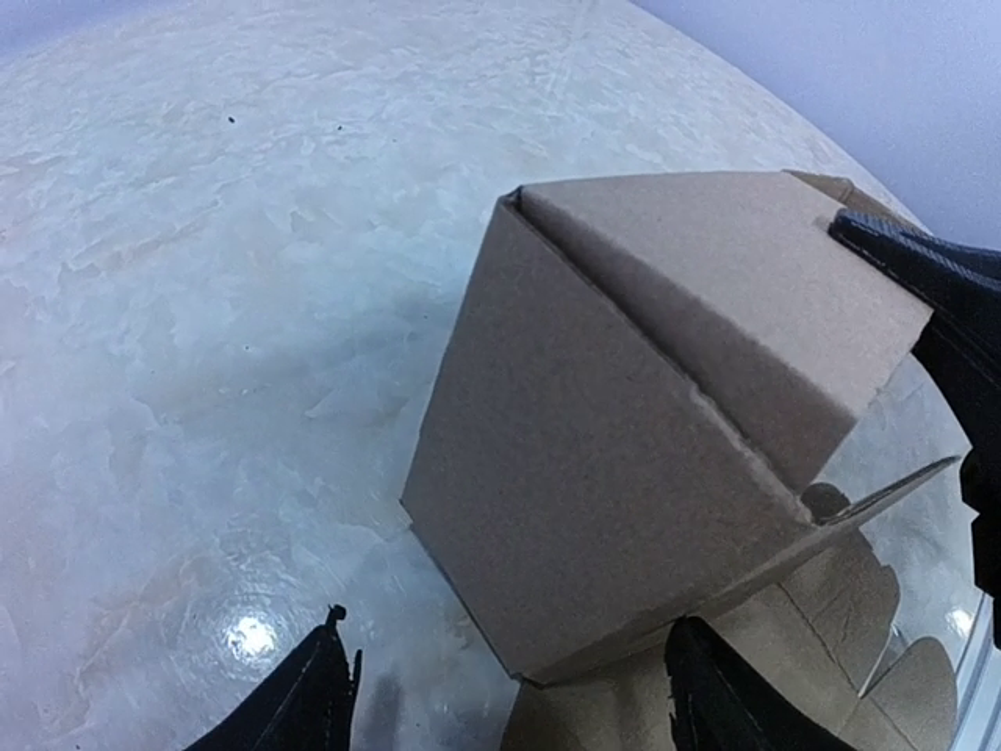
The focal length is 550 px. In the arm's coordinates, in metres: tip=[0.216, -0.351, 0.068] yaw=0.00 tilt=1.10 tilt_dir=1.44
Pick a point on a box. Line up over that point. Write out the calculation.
Box: pixel (668, 351)
Where the gripper would land: (454, 675)
Error right in the image ≈ 0.007 m
Error up in the image ≈ 0.029 m
Image right, in the arm's axes = (cos(yaw), sin(yaw)) = (cos(0.00), sin(0.00)) = (1.000, 0.000)
Image up, in the arm's axes = (-sin(yaw), cos(yaw)) = (0.000, 1.000)
Move = error right * image right + error up * image up = 0.007 * (1.000, 0.000) + 0.029 * (0.000, 1.000) = (0.007, 0.029) m
New position = tip + move = (0.216, -0.351) + (0.007, 0.029) = (0.223, -0.322) m
Length of the move = sqrt(0.007^2 + 0.029^2) = 0.030 m
Lined up before the move (within 0.02 m)? 0.030 >= 0.02, so no
